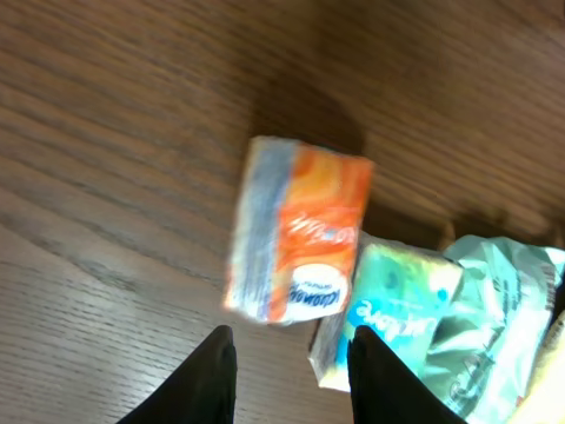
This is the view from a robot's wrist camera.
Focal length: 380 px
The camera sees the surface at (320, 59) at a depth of 179 mm.
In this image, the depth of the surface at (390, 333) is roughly 169 mm.
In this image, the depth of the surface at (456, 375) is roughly 186 mm.
